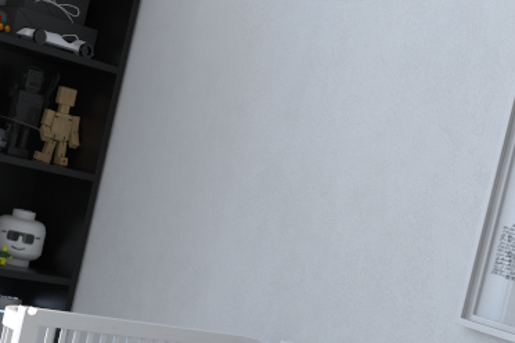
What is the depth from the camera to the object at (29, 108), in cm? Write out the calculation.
Opposite edges: (40, 70), (8, 154)
Actual size across the line of sight: about 25.5 cm
Size in the image = sqrt((40 - 8)^2 + (154 - 70)^2) = 90 px
Focal length: about 1230 px
Distance from the camera = focal length * actual size / size in the image = 1230 * 25.5 / 90 = 348.5 cm
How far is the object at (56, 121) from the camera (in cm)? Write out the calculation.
Opposite edges: (69, 87), (54, 164)
Actual size across the line of sight: about 22.4 cm
Size in the image = sqrt((69 - 54)^2 + (164 - 87)^2) = 78 px
Distance from the camera = focal length * actual size / size in the image = 1230 * 22.4 / 78 = 353.2 cm
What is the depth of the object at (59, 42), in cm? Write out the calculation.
Opposite edges: (17, 29), (93, 53)
Actual size across the line of sight: about 21.5 cm
Size in the image = sqrt((93 - 17)^2 + (53 - 29)^2) = 80 px
Distance from the camera = focal length * actual size / size in the image = 1230 * 21.5 / 80 = 330.6 cm
